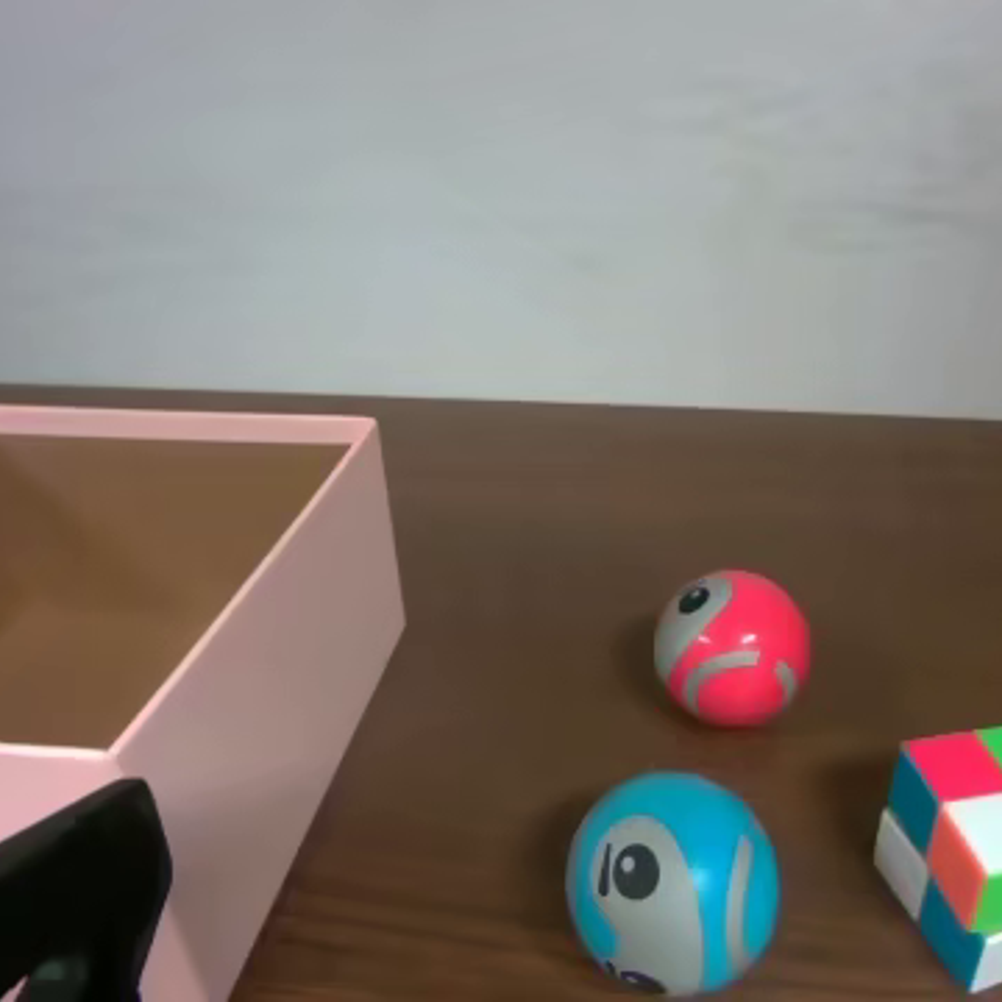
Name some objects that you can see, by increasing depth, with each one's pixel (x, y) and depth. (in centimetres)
- blue ball: [672, 883]; 23.2 cm
- red ball: [730, 647]; 32.7 cm

